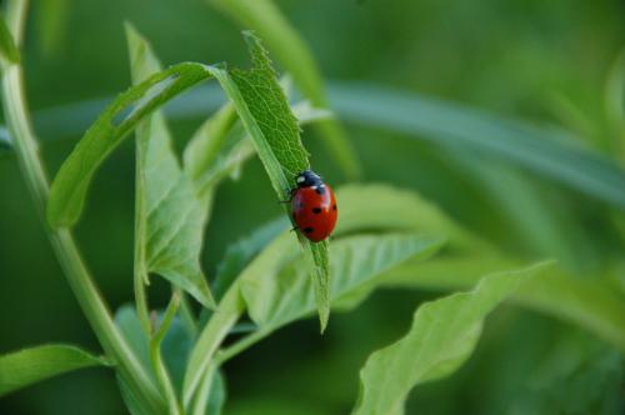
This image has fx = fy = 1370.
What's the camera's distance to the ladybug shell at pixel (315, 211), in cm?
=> 14.3 centimeters
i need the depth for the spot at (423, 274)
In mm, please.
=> 185 millimeters
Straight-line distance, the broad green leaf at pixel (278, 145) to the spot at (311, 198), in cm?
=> 3.3 centimeters
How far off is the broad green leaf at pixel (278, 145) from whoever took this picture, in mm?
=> 116 millimeters
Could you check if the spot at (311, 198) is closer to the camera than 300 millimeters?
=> Yes
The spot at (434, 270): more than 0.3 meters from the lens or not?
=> No
